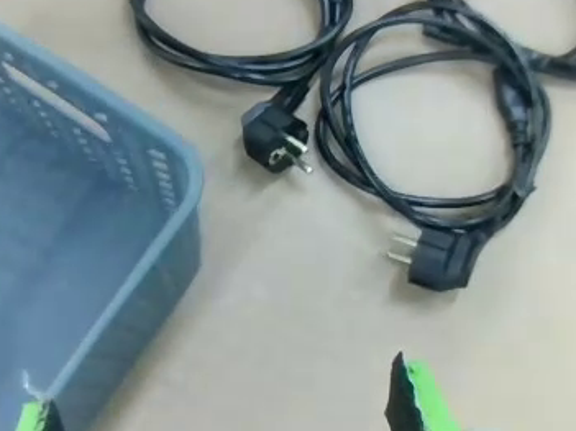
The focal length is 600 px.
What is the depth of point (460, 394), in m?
0.335
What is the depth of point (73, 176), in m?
0.374
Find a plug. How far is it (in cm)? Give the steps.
Position in the image: (440, 258)
Edge pixels: (434, 290), (438, 230)
Span in pixels = √((438 − 434)² + (290 − 230)²) = 60 px
Real span ≈ 3.5 cm
Depth = focal length × real span / span in pixels = 600 × 3.5 / 60 = 35.0 cm
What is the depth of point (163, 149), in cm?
25.6
